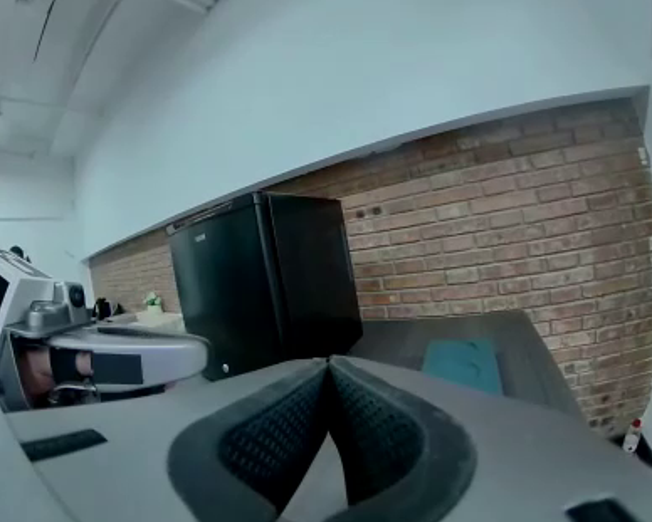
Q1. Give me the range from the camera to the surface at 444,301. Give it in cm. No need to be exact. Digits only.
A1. 89

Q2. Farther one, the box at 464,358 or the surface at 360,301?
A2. surface at 360,301

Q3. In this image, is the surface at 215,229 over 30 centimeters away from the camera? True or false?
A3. true

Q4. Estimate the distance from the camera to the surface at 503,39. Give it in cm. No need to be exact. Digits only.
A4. 54

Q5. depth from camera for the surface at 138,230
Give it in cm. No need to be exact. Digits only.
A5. 171

